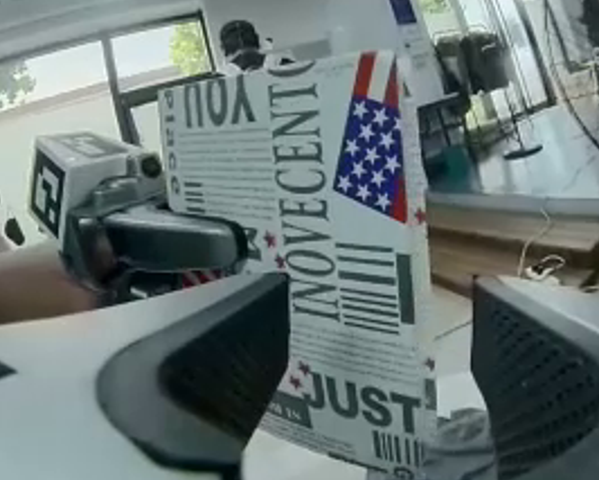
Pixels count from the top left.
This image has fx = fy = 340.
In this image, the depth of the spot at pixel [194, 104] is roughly 8.3 inches.
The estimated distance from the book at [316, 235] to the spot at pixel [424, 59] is 151.3 inches.
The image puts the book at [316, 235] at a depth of 7.3 inches.
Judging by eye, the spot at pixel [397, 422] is 7.7 inches from the camera.
